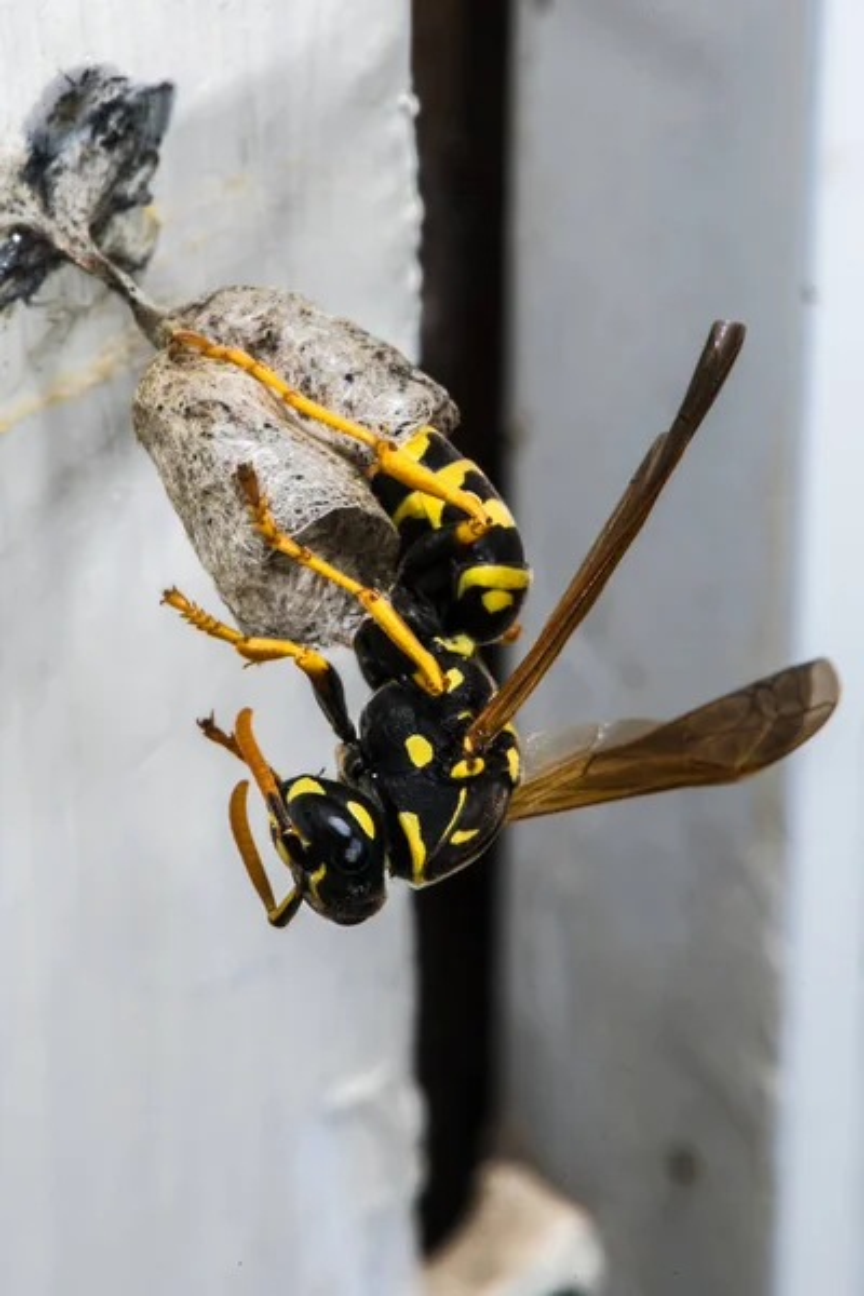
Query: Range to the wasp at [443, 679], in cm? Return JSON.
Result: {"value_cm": 6.8}
